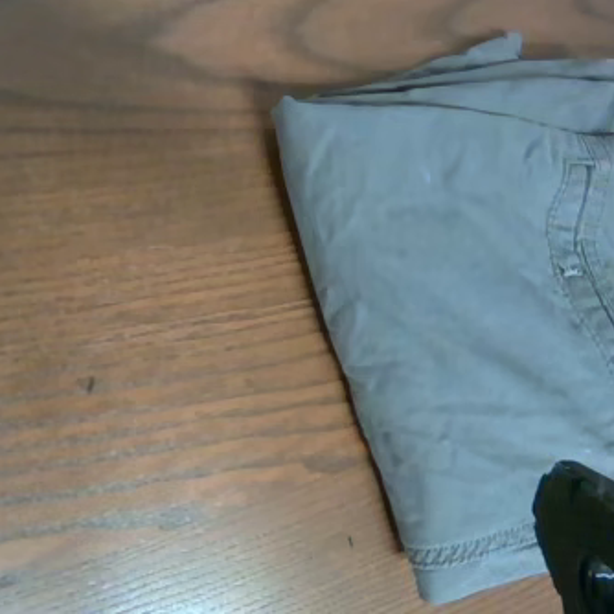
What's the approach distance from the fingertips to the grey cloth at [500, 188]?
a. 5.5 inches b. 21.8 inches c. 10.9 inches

c.

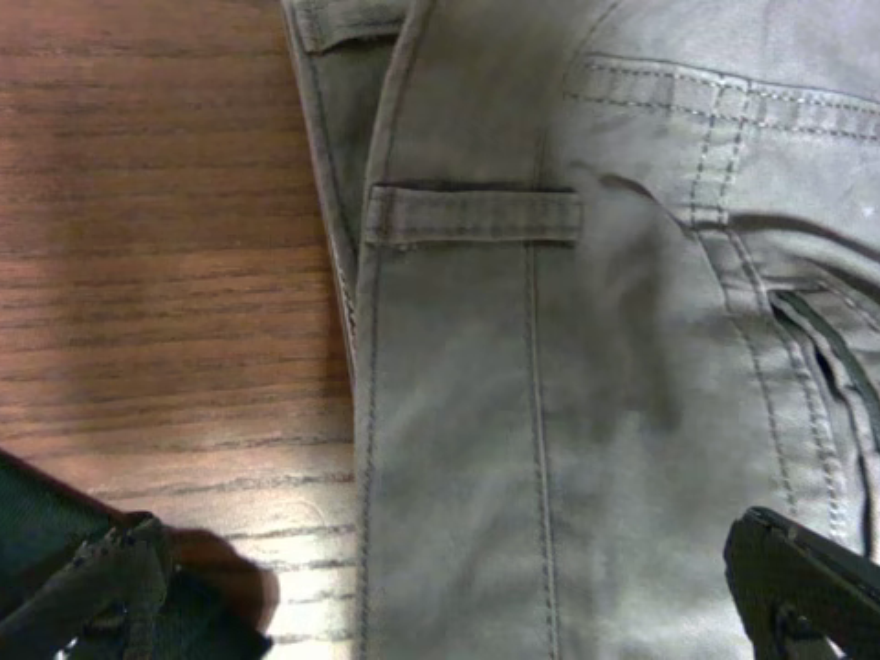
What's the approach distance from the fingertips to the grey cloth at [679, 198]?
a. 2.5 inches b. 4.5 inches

a.

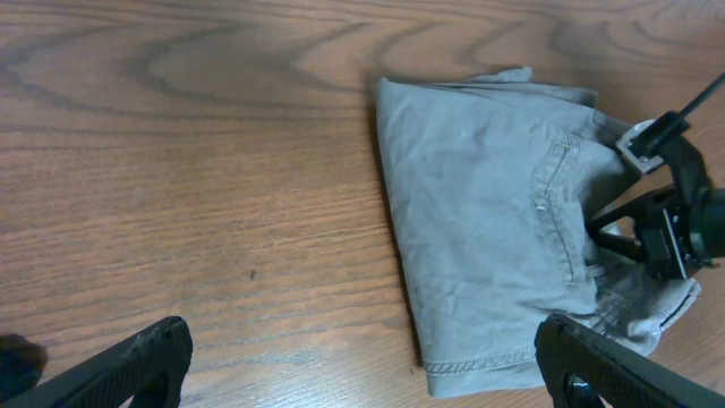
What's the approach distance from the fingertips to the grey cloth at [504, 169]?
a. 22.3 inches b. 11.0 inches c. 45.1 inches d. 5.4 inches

b.

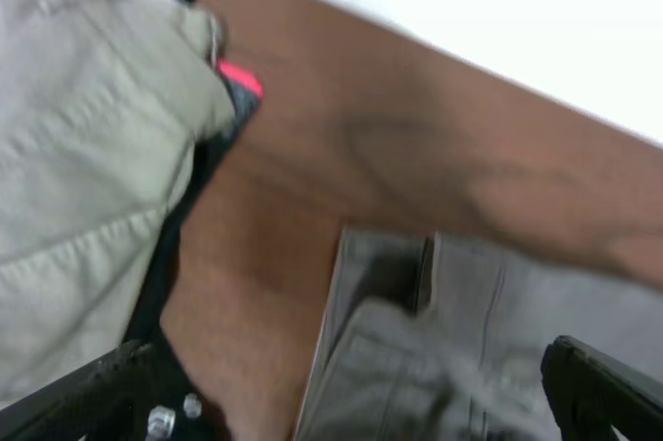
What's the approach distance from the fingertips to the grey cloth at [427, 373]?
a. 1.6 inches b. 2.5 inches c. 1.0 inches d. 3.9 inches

d.

